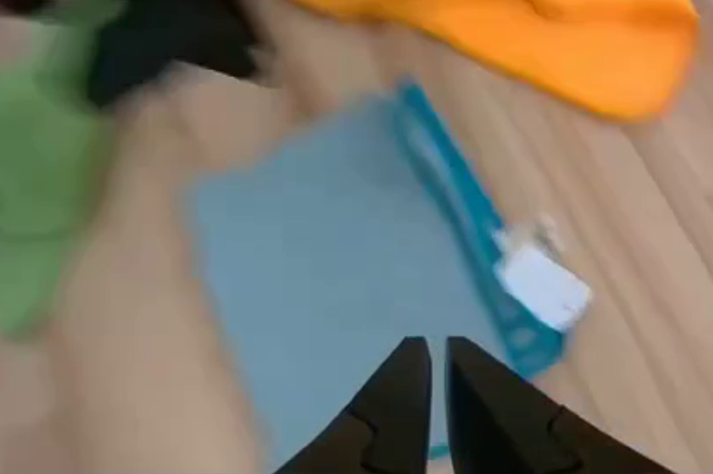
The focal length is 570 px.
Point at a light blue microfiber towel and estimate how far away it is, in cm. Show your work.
Position in the image: (342, 230)
Endpoints: (234, 359), (501, 227)
Size in pixels = √((501 − 234)² + (359 − 227)²) = 298 px
Actual size ≈ 18.3 cm
Distance = focal length × actual size ÷ size in pixels = 570 × 18.3 ÷ 298 = 35.0 cm
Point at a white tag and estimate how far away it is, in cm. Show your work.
Position in the image: (543, 284)
Endpoints: (505, 256), (580, 316)
Size in pixels = √((580 − 505)² + (316 − 256)²) = 96 px
Actual size ≈ 5.5 cm
Distance = focal length × actual size ÷ size in pixels = 570 × 5.5 ÷ 96 = 32.7 cm
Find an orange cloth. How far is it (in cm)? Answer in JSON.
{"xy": [577, 20], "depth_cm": 36.6}
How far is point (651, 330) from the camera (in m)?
0.324
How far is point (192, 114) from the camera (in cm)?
39.0
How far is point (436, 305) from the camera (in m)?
0.341
